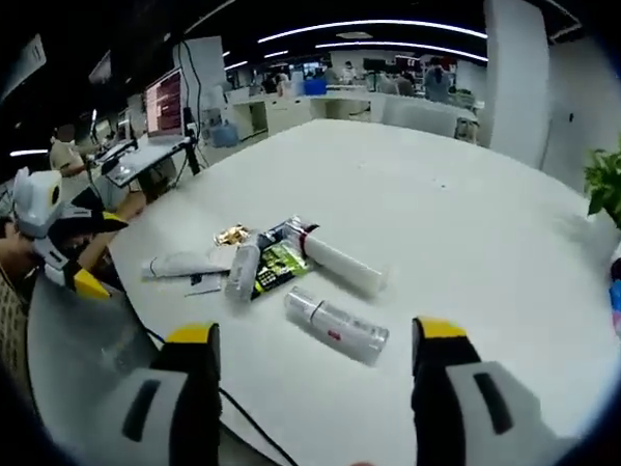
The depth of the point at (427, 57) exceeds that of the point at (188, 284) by 279.9 centimeters.
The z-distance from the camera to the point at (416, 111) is 94.4 centimeters.
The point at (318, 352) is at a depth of 21.3 centimeters.
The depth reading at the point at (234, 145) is 337.8 centimeters.
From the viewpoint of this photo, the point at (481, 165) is 56.3 centimeters away.
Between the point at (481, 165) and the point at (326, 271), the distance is 69.5 centimeters.
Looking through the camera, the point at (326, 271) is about 30.3 centimeters away.
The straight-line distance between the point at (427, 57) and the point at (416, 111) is 434.5 centimeters.
